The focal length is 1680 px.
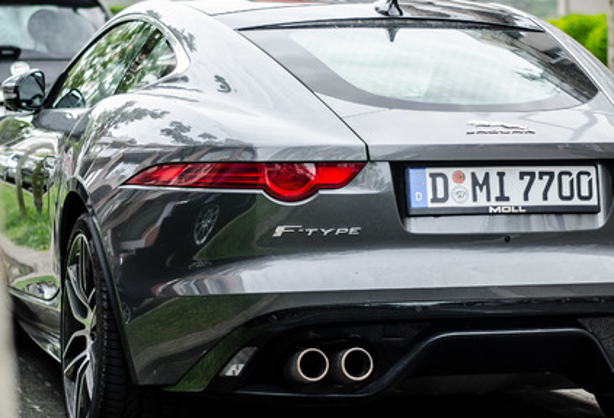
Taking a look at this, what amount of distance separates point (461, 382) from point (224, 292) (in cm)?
73

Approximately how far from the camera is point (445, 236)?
4.66 meters

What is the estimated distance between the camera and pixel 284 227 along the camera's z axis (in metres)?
4.60

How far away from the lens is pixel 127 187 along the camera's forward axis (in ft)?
16.1

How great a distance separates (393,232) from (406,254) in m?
0.07

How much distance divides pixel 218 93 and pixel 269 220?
2.01ft

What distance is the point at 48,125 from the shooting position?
6305mm

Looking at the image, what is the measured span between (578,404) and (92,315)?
6.44ft

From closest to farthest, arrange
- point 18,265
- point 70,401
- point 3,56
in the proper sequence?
point 70,401 < point 18,265 < point 3,56

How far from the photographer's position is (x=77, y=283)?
17.8 feet

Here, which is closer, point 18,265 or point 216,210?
point 216,210

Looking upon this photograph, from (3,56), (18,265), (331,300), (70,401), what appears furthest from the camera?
(3,56)

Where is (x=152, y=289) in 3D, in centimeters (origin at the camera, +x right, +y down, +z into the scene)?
(-44, 23, 476)

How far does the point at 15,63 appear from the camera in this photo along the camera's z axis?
1042 cm

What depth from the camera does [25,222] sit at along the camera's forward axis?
640 cm

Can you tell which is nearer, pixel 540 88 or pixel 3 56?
pixel 540 88

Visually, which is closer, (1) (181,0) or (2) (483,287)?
(2) (483,287)

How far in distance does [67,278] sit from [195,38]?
2.92 feet

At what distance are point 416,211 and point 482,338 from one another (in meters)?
0.39

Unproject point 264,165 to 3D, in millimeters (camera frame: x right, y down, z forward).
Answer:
(-118, -120, 4634)

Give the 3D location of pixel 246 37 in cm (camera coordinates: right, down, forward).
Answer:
(-19, -54, 533)

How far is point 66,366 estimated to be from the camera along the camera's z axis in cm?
549

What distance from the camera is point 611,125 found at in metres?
4.96
